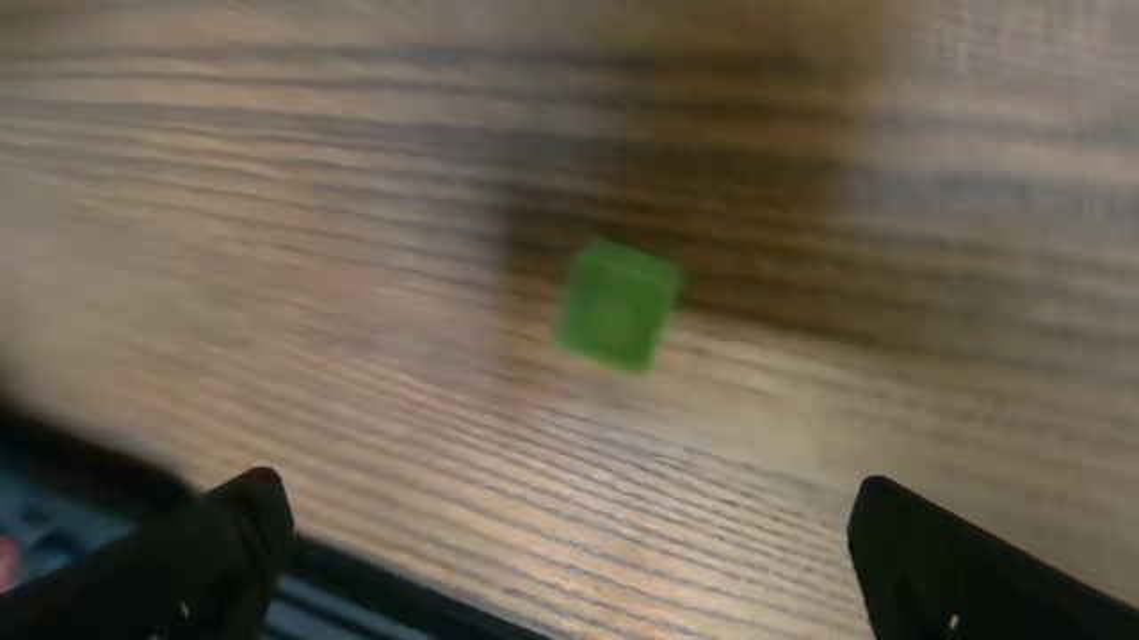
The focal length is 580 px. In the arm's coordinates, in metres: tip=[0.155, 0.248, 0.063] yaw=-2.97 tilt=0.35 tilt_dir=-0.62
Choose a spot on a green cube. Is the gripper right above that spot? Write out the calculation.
Green cube: pixel (618, 308)
Going straight down, the gripper lands at: (638, 365)
Gap right in the image: about -0.003 m
Gap up in the image: about 0.024 m
Image right, in the arm's axes = (cos(yaw), sin(yaw)) = (cos(-2.97), sin(-2.97)) = (-0.985, -0.171)
Image up, in the arm's axes = (-sin(yaw), cos(yaw)) = (0.171, -0.985)
Move = gap right * image right + gap up * image up = -0.003 * (-0.985, -0.171) + 0.024 * (0.171, -0.985) = (0.007, -0.023) m
Goal = tip + move = (0.155, 0.248) + (0.007, -0.023) = (0.162, 0.225) m
Distance to move = sqrt(0.007^2 + (-0.023)^2) = 0.024 m
Lined up (within 0.02 m)? 0.024 >= 0.02, so no
